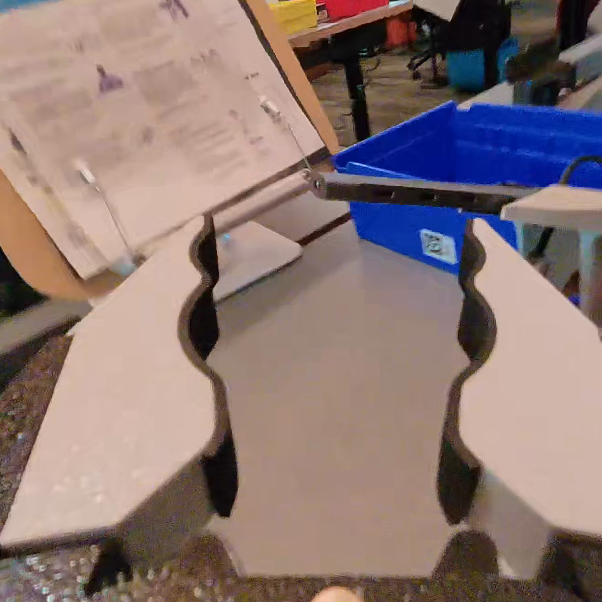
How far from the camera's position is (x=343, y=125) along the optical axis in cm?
350.0

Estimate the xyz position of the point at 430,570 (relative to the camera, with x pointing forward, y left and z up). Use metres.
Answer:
(0.279, -0.071, -0.145)

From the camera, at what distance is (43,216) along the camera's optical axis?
0.413 meters

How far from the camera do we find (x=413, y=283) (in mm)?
501

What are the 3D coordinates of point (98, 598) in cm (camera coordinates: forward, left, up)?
(5.6, 2.0, -3.0)

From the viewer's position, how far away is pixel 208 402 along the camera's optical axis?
3.19 inches

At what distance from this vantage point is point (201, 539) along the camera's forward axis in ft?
0.213

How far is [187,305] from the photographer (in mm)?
101

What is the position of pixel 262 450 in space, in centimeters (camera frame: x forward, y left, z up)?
(37.3, 2.5, -10.5)

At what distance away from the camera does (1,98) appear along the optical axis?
40.9 centimetres

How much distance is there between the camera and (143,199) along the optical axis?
447 mm

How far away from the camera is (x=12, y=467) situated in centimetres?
7.4
